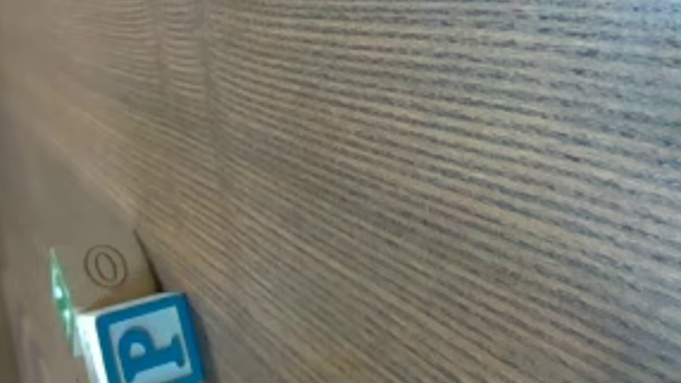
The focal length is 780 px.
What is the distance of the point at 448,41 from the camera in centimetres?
10.9

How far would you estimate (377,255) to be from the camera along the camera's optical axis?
13.8cm

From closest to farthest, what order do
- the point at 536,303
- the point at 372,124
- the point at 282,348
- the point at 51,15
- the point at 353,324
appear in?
the point at 536,303 → the point at 372,124 → the point at 353,324 → the point at 282,348 → the point at 51,15

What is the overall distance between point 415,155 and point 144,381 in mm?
145

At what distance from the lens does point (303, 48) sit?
0.477ft

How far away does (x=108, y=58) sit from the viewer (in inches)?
10.54

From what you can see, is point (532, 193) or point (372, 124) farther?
point (372, 124)

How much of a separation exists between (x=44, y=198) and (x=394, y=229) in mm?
361

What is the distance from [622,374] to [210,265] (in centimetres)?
14.3

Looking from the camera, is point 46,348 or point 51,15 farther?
point 46,348

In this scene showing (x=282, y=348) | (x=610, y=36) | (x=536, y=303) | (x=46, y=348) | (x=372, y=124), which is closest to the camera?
(x=610, y=36)

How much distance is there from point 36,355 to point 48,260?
18.7cm

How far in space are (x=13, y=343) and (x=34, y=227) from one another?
330 mm

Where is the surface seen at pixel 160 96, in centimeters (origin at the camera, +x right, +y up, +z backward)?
(-5.2, 2.8, -22.6)

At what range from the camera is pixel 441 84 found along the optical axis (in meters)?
0.112

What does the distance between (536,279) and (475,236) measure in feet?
0.041

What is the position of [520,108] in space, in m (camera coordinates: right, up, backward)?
(0.023, 0.011, -0.099)

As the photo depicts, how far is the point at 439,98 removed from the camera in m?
0.113

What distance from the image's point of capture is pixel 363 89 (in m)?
0.131

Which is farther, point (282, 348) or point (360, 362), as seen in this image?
point (282, 348)

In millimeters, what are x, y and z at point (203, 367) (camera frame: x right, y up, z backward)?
(-42, -54, -242)

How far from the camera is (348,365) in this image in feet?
0.516

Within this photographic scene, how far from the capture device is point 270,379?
19.6cm
